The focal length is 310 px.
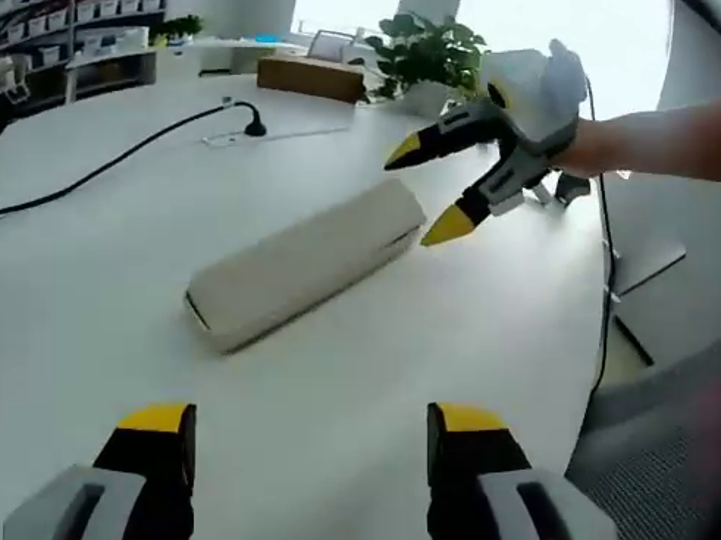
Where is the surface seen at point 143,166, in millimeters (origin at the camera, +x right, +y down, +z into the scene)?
(-286, -139, 323)

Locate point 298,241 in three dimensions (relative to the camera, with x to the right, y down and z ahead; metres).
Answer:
(-0.047, -0.022, 0.235)

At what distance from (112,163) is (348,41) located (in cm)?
300.7

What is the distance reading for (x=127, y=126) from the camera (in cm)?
40.7

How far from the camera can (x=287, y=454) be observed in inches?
6.12

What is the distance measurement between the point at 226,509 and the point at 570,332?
1.251 ft

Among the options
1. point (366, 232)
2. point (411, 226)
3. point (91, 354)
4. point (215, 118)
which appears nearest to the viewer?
point (91, 354)

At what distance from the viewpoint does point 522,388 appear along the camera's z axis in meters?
0.235

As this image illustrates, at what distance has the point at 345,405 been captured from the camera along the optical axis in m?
0.189

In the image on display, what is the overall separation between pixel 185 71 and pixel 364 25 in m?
1.915

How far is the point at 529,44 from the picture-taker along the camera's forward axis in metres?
1.668

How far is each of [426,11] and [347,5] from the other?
113.6 cm

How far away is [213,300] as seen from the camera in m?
0.188

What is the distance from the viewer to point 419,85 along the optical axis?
80.4 cm

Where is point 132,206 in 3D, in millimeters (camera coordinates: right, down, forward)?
(-243, -69, 265)

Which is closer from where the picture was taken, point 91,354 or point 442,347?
point 91,354

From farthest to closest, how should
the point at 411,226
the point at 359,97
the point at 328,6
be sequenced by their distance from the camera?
the point at 328,6, the point at 359,97, the point at 411,226

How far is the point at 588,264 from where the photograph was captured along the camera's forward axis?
1.535ft

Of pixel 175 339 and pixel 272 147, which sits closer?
pixel 175 339

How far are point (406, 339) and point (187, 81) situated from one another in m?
0.963

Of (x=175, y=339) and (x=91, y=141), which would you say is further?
(x=91, y=141)

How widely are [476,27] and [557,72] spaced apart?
2.674 metres

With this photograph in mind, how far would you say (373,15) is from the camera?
2.454m
